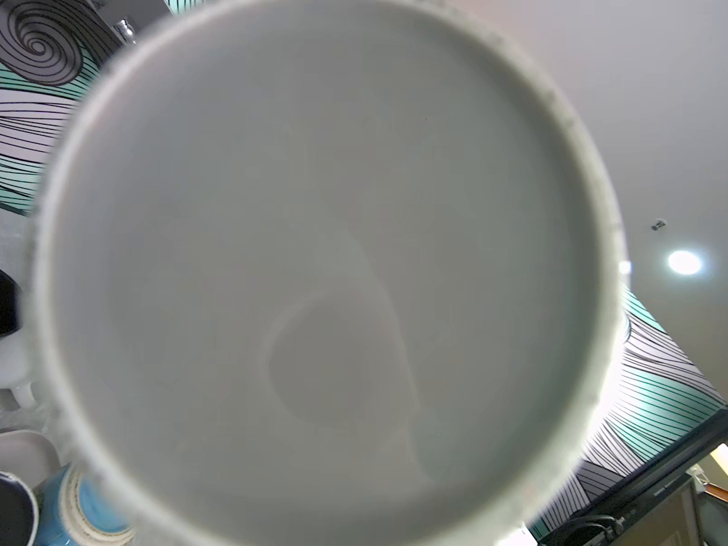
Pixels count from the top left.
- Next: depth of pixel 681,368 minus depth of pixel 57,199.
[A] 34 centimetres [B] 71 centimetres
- [B] 71 centimetres
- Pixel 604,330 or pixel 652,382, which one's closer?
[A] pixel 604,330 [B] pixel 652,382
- [A] pixel 604,330
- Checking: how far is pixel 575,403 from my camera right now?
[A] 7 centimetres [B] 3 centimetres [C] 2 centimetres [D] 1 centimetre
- [A] 7 centimetres
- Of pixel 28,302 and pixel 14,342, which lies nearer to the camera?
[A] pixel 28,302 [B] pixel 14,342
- [A] pixel 28,302
